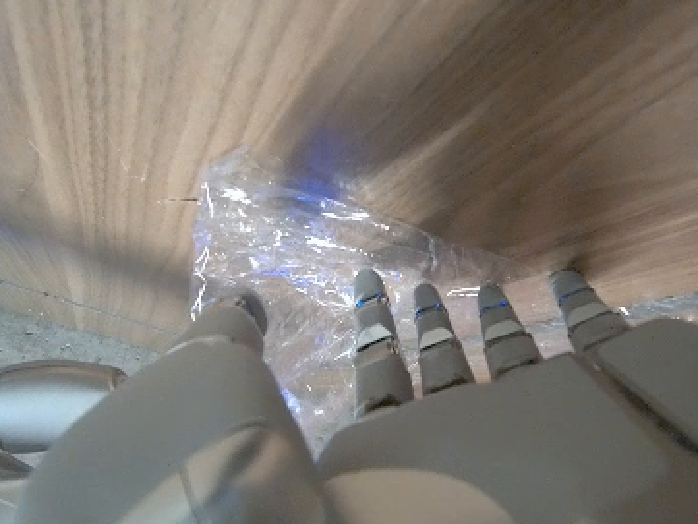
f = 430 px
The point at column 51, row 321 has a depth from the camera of 25 inches.
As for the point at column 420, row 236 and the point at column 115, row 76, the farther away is the point at column 420, row 236.
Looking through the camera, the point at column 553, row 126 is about 4 inches away.
